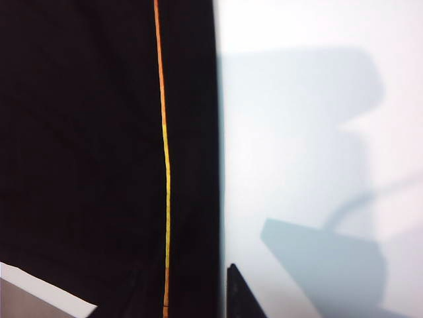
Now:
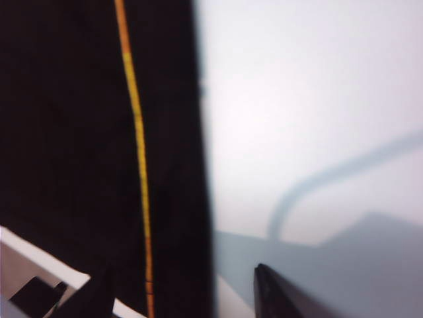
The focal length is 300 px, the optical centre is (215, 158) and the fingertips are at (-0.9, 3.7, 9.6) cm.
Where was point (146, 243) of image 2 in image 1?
[166, 273]
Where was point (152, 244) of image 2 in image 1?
[170, 274]
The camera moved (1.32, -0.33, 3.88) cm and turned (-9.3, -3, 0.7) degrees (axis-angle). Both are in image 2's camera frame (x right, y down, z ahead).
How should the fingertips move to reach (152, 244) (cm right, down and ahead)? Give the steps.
In image 1: (170, 274)
Lens distortion: small
Without the rotation = (170, 274) rotated by (9.3, 3, -0.7) degrees = (189, 221)
Disparity in x = 189 − 152 = 37 px
Pixels from centre = 189 − 215 = -26 px
Depth = (focal length × move right − pixels from centre × move ahead) ÷ disparity = (300 × 1.32 − (-26) × 3.88) ÷ 37 = (396 − (-100.88)) ÷ 37 = 496.88 ÷ 37 = 13.4 cm
Right of the camera = (x − centre x) × depth ÷ focal length = (152 − 215) × 13.4 ÷ 300 = -2.8 cm
Down from the camera = (y − centre y) × depth ÷ focal length = (244 − 158) × 13.4 ÷ 300 = 3.8 cm
From the fingertips = (right, down, depth) − fingertips = (-2.8, 3.8, 13.4) − (-0.9, 3.7, 9.6) = (-1.9, 0.1, 3.8) cm
If I closed now, would that point be between the fingertips? no
